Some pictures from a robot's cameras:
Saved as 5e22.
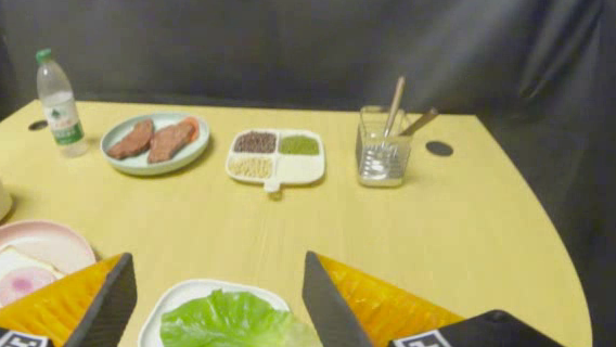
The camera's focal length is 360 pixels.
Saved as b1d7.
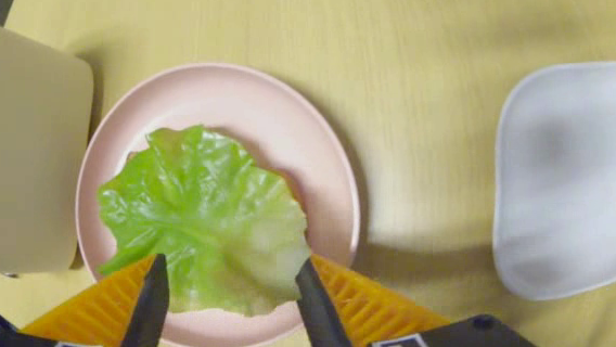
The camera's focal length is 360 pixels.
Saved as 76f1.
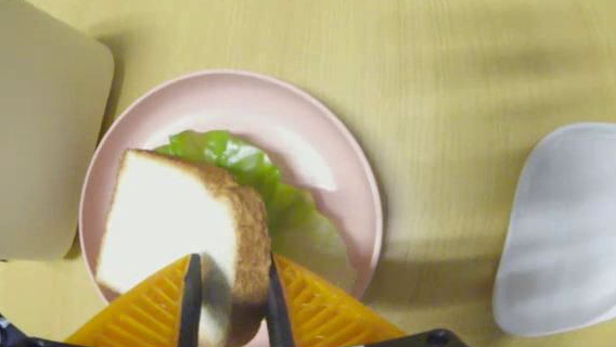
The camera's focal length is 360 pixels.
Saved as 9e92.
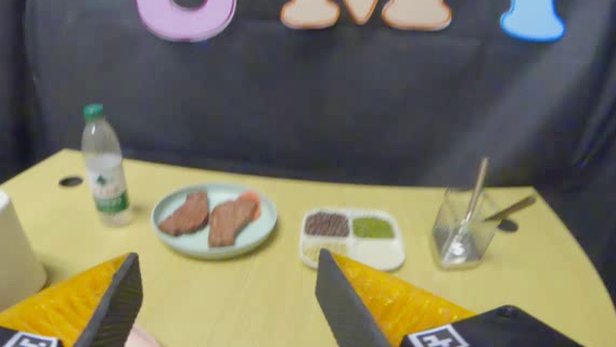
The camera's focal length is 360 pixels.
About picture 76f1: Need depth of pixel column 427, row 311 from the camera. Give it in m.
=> Roughly 0.193m from the viewpoint.
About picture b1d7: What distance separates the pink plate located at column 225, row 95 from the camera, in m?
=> Estimated at 0.229m.
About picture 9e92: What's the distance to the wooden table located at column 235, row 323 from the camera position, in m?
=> 0.401m from the camera.
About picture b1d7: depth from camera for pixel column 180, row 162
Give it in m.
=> Around 0.204m.
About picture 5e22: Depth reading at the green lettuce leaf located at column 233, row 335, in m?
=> I'd say 0.319m.
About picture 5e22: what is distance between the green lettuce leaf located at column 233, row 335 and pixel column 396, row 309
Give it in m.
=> I'd say 0.270m.
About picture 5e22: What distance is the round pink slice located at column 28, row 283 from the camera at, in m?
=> Maybe 0.302m.
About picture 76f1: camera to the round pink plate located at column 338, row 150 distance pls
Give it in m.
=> The camera is 0.202m from the round pink plate located at column 338, row 150.
